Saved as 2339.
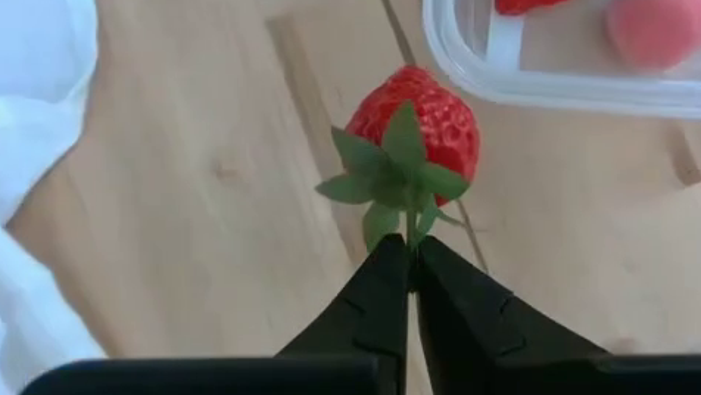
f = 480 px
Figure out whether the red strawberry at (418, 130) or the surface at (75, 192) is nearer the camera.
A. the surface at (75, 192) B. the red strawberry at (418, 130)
B. the red strawberry at (418, 130)
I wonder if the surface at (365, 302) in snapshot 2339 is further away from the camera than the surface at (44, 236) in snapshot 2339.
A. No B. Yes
A. No
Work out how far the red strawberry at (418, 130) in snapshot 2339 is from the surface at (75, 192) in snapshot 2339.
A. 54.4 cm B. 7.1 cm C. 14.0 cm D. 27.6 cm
C. 14.0 cm
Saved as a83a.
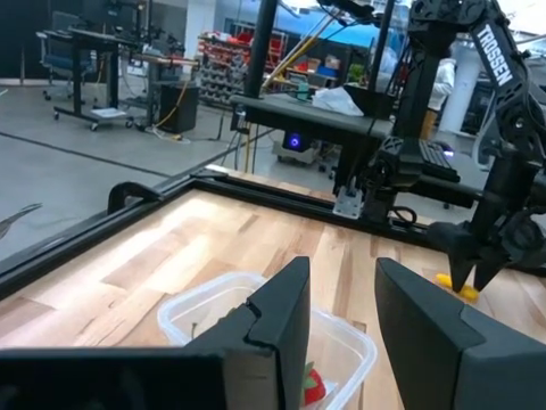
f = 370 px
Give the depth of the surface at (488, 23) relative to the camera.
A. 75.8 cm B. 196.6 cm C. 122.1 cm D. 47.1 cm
D. 47.1 cm
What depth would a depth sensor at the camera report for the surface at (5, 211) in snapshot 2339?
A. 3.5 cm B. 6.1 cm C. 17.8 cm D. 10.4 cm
C. 17.8 cm
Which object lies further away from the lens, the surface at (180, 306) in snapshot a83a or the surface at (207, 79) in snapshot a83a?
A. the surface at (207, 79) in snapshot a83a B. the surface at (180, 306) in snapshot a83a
A. the surface at (207, 79) in snapshot a83a
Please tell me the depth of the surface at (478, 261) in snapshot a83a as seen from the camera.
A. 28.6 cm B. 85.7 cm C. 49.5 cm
C. 49.5 cm
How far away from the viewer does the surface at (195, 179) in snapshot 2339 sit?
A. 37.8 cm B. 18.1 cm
B. 18.1 cm
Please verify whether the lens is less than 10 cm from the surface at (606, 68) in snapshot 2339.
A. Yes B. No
B. No
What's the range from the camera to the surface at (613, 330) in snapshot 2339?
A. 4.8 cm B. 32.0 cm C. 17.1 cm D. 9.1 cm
C. 17.1 cm
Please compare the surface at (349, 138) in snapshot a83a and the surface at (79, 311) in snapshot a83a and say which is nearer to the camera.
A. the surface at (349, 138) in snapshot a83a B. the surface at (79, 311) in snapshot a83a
B. the surface at (79, 311) in snapshot a83a
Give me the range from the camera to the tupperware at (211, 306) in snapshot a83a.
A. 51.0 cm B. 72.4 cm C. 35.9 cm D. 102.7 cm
C. 35.9 cm
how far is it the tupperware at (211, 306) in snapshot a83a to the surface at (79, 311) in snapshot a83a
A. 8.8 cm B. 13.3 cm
B. 13.3 cm
